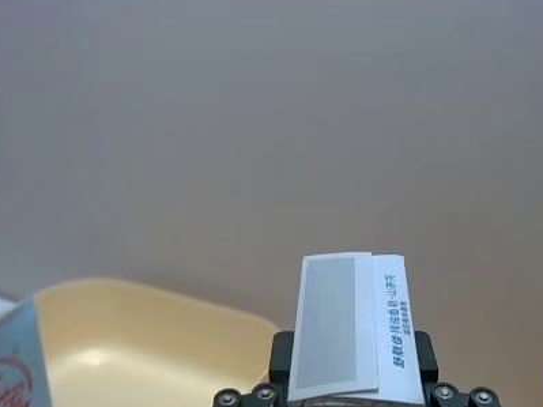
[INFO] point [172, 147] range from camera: 50.1 cm
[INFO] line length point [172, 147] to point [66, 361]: 24.0 cm
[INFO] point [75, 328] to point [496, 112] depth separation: 18.6 cm
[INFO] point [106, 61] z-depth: 51.2 cm
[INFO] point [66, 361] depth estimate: 53.9 cm
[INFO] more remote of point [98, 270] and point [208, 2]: Point [98, 270]
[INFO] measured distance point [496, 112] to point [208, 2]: 24.3 cm
